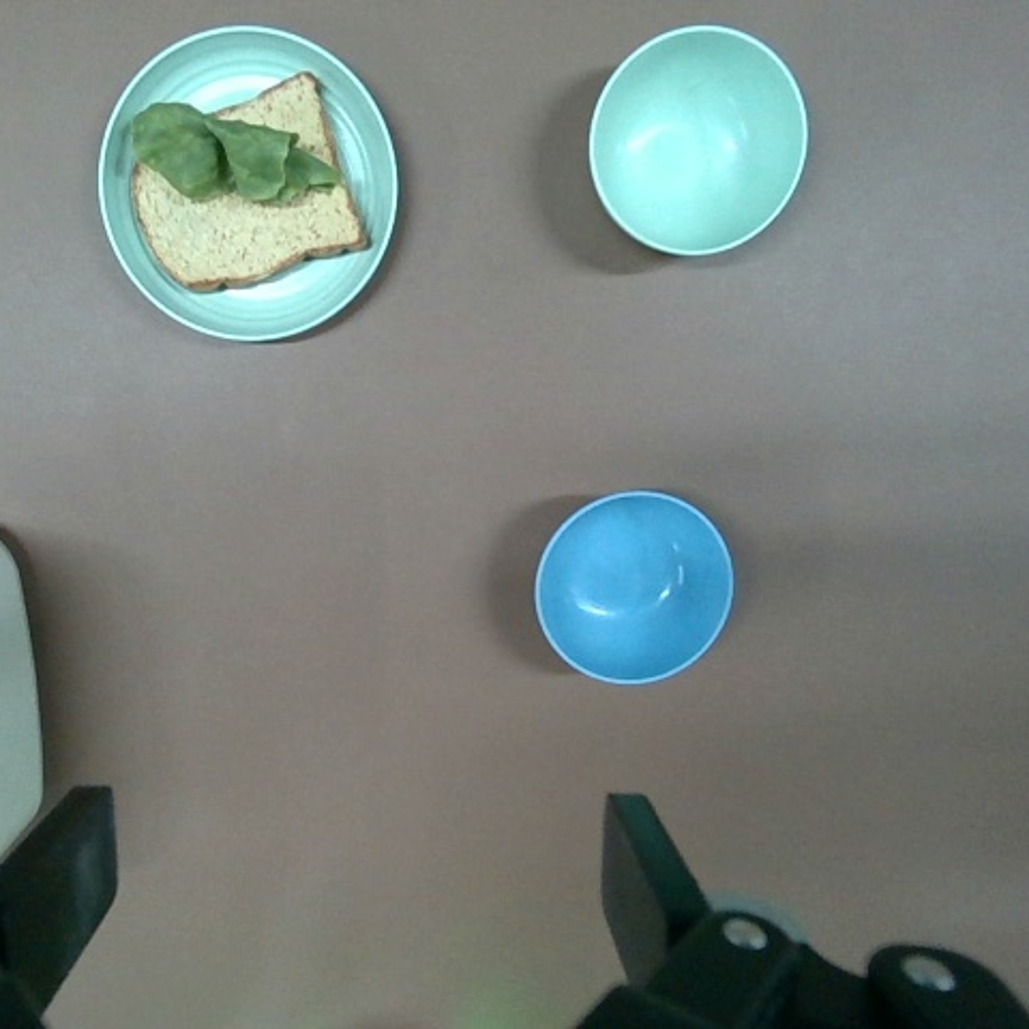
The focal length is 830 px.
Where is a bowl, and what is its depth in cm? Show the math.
Location: (697, 123)
Endpoints: (590, 140), (807, 140)
Size in pixels = 807 - 590 = 217 px
True size: about 13.3 cm
Distance from the camera = focal length * true size / size in pixels = 830 * 13.3 / 217 = 50.9 cm
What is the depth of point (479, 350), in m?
0.59
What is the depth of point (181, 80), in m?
0.55
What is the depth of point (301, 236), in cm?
55.6
